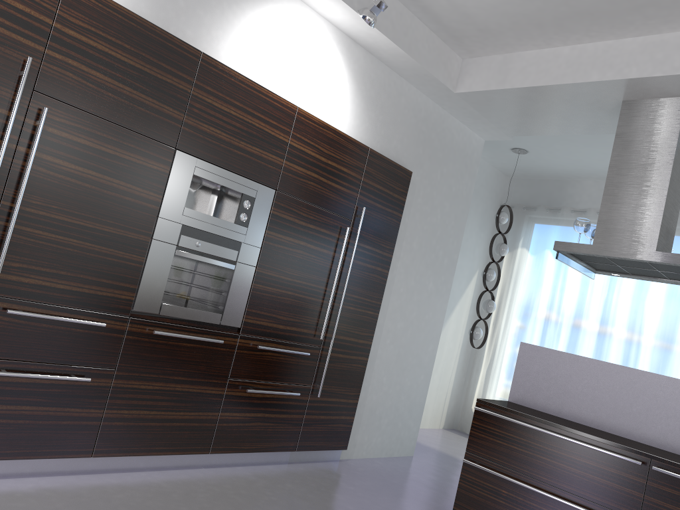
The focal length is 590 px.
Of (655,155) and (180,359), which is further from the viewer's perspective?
(655,155)

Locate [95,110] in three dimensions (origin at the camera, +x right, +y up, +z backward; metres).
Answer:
(-1.27, 0.75, -3.06)

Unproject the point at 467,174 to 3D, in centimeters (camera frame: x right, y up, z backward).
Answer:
(125, 79, -579)

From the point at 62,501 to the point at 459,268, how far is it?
18.2ft

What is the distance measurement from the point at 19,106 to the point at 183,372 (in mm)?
1745

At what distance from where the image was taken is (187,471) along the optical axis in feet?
12.2

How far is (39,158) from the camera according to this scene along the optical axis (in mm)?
2888

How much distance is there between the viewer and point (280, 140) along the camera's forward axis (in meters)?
3.97

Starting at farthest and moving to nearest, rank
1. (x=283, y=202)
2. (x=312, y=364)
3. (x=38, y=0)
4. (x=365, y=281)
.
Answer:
(x=365, y=281)
(x=312, y=364)
(x=283, y=202)
(x=38, y=0)

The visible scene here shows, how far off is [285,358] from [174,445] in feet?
3.19

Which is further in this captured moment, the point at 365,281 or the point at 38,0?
the point at 365,281

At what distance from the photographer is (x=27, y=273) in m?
2.91

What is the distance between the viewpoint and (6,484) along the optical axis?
2909 millimetres

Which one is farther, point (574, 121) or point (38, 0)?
point (574, 121)

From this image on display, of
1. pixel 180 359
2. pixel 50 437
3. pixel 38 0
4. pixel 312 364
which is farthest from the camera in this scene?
pixel 312 364

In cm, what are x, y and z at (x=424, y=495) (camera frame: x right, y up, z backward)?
(64, -182, -446)

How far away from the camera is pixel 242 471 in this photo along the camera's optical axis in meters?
3.99

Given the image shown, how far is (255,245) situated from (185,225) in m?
0.54

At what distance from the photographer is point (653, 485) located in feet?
10.5

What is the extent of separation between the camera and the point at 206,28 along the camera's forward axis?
11.6 ft

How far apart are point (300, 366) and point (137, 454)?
1.31 m

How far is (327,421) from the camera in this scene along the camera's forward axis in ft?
15.2

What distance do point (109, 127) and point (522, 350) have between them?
3169mm
